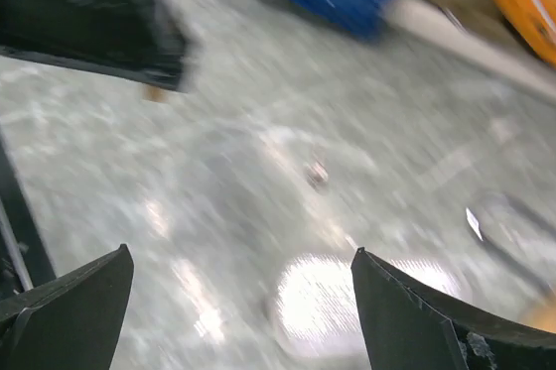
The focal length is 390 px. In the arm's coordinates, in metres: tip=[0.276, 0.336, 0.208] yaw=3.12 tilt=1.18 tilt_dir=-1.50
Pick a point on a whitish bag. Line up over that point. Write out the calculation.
Whitish bag: pixel (327, 308)
Spot straight below the gripper: (296, 298)
Error right in the picture ≈ 0.024 m
Error up in the picture ≈ -0.007 m
Picture right, in the arm's axes = (cos(yaw), sin(yaw)) = (cos(3.12), sin(3.12)) = (-1.000, 0.022)
Picture up, in the arm's axes = (-sin(yaw), cos(yaw)) = (-0.022, -1.000)
Move = error right × picture right + error up × picture up = 0.024 × (-1.000, 0.022) + (-0.007) × (-0.022, -1.000) = (-0.024, 0.008) m
New position = tip + move = (0.276, 0.336) + (-0.024, 0.008) = (0.252, 0.344) m
Distance to move = √((-0.024)² + 0.008²) = 0.025 m
Already lined up (within 0.02 m)? 0.025 ≥ 0.02, so no
